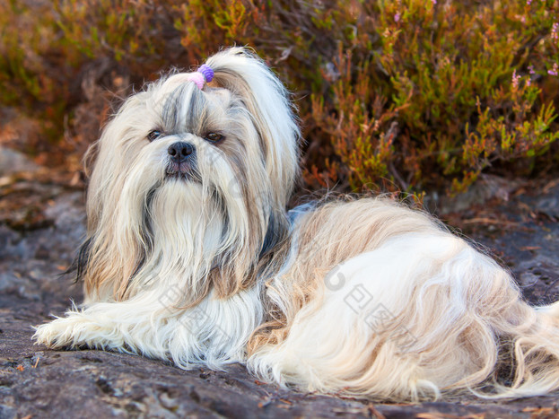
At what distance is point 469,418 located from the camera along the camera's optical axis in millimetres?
1901

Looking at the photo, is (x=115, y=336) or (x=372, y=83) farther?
(x=372, y=83)

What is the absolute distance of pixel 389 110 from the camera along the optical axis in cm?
342

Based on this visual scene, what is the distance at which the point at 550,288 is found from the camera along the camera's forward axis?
3.02 meters

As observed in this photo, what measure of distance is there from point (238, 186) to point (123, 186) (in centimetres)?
56

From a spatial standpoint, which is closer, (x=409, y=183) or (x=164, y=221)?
(x=164, y=221)

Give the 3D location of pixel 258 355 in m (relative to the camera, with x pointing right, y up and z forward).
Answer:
(-0.09, -0.67, 2.50)

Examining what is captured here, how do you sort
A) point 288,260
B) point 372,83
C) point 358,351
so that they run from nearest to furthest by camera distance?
point 358,351 < point 288,260 < point 372,83

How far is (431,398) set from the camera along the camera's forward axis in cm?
217

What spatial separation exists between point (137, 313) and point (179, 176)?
0.69 metres

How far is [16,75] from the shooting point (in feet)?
16.3

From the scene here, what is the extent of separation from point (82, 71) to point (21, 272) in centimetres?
185

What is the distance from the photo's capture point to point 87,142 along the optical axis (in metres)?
4.38

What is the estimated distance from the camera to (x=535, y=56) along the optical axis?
3.63 metres

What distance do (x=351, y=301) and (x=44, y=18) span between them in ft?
14.4

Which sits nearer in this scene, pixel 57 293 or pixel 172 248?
pixel 172 248

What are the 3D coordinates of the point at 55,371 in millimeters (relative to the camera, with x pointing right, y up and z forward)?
(-889, -644, 2150)

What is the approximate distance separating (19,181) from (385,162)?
3.77 meters

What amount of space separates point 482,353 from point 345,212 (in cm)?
97

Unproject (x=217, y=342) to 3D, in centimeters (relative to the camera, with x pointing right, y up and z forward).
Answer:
(-30, -63, 260)

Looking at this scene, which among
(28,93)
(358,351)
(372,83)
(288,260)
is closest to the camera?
(358,351)

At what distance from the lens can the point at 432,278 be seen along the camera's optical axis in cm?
239

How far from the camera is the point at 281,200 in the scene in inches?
109
